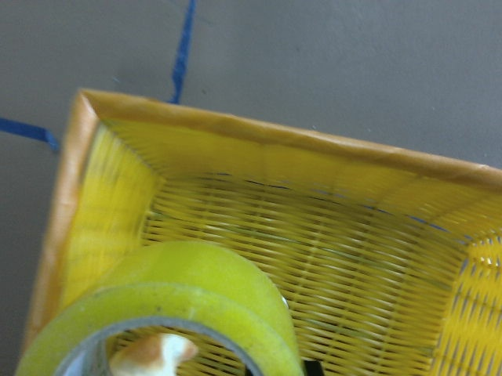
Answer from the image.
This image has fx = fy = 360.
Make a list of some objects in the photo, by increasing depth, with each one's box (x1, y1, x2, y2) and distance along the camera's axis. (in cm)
yellow woven basket: [26, 91, 502, 375]; 28.7 cm
blue tape strip: [168, 0, 196, 104]; 33.6 cm

